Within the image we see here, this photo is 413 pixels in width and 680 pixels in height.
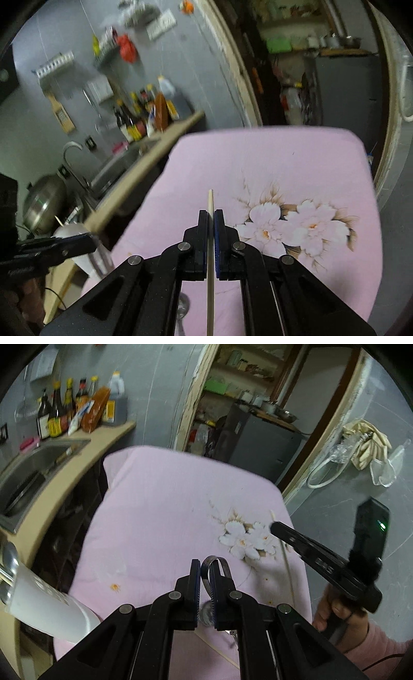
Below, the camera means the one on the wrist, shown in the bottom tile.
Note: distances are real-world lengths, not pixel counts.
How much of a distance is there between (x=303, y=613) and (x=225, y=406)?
78.60 inches

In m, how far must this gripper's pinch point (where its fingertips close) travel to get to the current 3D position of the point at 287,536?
0.12

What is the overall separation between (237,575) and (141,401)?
73.5 cm

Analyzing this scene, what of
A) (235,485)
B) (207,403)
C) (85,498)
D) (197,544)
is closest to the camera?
(197,544)

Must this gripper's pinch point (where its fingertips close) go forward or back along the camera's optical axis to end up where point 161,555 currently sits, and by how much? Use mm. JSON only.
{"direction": "forward", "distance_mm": 133}

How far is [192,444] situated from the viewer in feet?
4.90

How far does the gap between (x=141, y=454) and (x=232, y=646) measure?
0.45 m

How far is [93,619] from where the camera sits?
0.473 feet

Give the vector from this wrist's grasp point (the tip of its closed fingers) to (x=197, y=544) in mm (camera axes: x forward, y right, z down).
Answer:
(169, -12, 3)

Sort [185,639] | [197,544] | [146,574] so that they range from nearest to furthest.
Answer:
1. [185,639]
2. [146,574]
3. [197,544]

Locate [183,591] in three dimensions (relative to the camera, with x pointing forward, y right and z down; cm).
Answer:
(8.6, -1.2, 3.9)

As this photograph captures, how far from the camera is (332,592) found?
0.13m

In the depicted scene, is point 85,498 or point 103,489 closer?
point 85,498

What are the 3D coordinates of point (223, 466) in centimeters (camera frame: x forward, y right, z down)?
(45.3, 5.9, -17.3)

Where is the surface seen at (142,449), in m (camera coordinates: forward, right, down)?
(0.364, -0.160, -0.196)

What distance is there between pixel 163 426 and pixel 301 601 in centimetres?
79.7

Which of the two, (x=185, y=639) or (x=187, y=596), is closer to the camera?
(x=187, y=596)

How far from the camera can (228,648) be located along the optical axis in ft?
0.62

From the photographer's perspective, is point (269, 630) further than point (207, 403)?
No

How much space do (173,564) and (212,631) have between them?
0.421 ft

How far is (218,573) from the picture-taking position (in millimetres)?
101

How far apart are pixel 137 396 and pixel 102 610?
2.448ft

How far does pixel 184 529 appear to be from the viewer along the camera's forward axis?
310 millimetres

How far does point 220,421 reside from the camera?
1.37 metres

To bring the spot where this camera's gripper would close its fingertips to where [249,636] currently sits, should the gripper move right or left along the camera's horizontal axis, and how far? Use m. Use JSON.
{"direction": "right", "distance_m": 0.018}

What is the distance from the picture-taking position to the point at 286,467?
1.14 meters

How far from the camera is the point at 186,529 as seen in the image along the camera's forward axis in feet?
1.03
